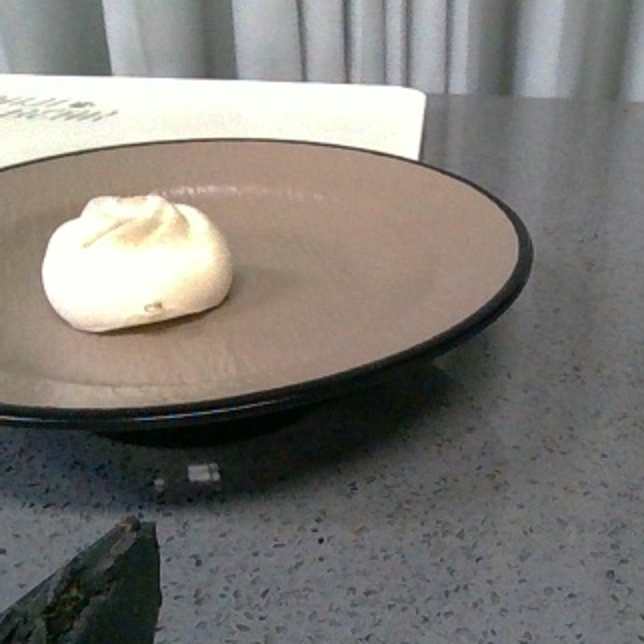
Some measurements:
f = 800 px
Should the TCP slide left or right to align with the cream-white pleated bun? left
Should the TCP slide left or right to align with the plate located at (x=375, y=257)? left
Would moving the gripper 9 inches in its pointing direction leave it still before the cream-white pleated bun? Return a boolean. false
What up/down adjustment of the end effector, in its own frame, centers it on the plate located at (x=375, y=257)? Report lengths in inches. 1.8 down
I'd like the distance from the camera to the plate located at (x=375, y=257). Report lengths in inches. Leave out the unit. 11.9
